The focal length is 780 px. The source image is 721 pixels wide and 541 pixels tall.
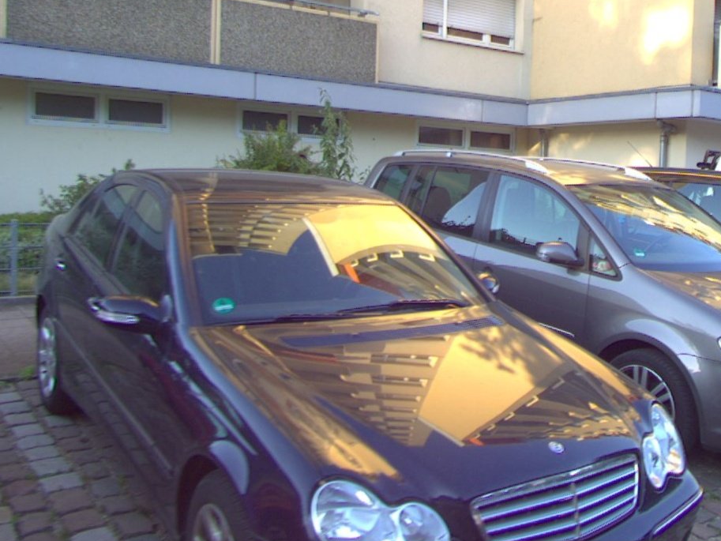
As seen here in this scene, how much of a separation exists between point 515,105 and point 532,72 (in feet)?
4.48

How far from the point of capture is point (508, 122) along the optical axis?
1571 centimetres

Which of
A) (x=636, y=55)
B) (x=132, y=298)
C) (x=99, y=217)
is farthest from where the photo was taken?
(x=636, y=55)

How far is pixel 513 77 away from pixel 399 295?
1314cm

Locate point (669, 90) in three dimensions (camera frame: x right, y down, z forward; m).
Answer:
(5.01, -2.80, 12.09)

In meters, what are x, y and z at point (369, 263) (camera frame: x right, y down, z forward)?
(0.06, -0.04, 4.49)

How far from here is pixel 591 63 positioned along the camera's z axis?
47.0ft

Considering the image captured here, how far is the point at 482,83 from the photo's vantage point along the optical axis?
15175mm

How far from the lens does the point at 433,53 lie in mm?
14579

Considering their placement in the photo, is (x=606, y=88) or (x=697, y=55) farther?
(x=606, y=88)

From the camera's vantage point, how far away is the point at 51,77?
36.3 ft

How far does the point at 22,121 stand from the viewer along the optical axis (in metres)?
11.7

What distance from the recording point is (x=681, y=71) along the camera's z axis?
12616 millimetres

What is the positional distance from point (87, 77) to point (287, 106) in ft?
11.1

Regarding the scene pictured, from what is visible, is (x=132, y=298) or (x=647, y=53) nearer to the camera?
(x=132, y=298)

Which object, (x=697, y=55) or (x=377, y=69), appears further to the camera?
(x=377, y=69)

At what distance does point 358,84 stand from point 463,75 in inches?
110

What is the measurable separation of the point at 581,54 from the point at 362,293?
12.5m

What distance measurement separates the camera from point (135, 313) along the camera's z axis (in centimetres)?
306

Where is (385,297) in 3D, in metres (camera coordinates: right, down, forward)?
(0.12, 0.11, 3.44)

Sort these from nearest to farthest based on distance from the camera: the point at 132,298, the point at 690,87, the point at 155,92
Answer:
the point at 132,298 → the point at 690,87 → the point at 155,92

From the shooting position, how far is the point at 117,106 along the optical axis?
12326mm

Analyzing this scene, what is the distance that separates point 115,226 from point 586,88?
1224cm
